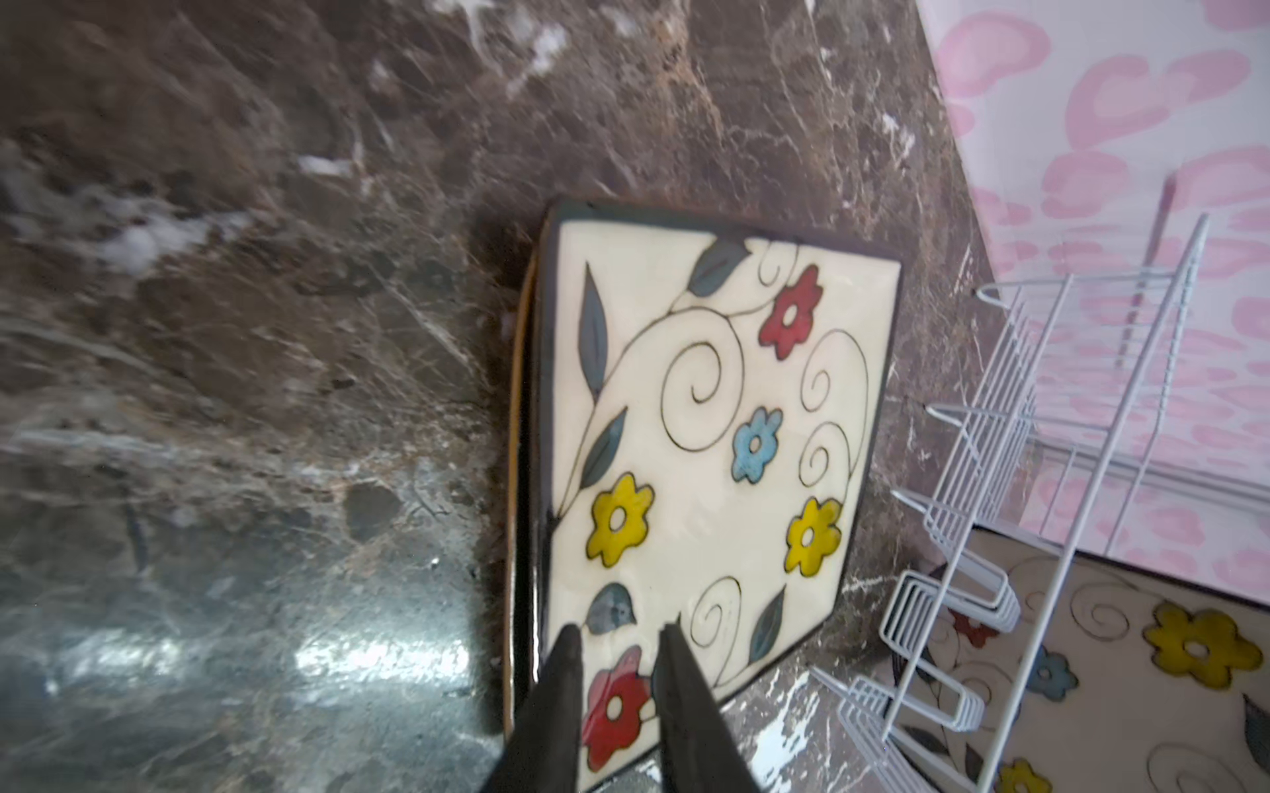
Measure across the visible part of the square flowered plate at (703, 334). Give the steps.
Real size ≈ 20.6 cm
Opposite edges: (637, 757), (722, 220)
Apparent size = √((722 - 637)² + (757 - 220)²) = 544 px
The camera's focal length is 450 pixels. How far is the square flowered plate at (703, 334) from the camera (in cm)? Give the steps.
Depth = focal length × real size / apparent size = 450 × 20.6 / 544 = 17.0 cm
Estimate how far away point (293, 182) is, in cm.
10.7
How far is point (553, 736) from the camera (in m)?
0.06
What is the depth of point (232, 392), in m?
0.11
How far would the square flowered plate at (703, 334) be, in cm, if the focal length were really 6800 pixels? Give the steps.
Depth = focal length × real size / apparent size = 6800 × 20.6 / 544 = 257.5 cm
